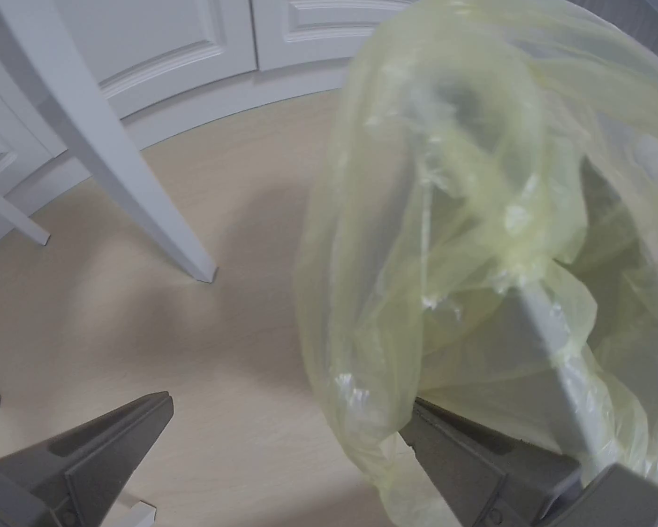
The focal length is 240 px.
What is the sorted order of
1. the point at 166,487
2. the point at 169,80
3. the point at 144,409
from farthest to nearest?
the point at 169,80, the point at 166,487, the point at 144,409

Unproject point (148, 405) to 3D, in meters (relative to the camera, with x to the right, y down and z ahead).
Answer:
(-0.062, 0.050, 0.062)

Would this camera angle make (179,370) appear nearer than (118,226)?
Yes

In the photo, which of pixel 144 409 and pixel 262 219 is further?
pixel 262 219

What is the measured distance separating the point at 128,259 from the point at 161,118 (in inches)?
10.50

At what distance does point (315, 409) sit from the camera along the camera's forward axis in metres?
0.249

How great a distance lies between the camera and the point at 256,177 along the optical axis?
0.363 metres

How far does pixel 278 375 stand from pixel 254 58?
1.626ft

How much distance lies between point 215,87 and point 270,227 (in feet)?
0.949

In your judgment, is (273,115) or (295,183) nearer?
(295,183)

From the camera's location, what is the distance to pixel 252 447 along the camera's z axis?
21.9 centimetres

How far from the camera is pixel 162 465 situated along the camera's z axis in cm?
18.7

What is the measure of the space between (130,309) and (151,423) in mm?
281

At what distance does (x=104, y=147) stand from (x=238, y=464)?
0.319 m

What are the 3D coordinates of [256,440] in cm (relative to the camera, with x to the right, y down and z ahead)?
(-7.4, 19.9, 22.4)

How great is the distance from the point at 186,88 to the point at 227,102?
0.087 m

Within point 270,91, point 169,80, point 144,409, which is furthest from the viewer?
point 270,91

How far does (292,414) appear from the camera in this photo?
242mm

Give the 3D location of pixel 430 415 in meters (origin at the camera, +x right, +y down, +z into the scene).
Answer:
(0.038, 0.052, 0.075)

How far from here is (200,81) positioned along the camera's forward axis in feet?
1.048

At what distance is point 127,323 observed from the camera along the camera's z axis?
0.246m

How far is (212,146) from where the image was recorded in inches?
15.05

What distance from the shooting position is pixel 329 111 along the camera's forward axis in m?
0.452
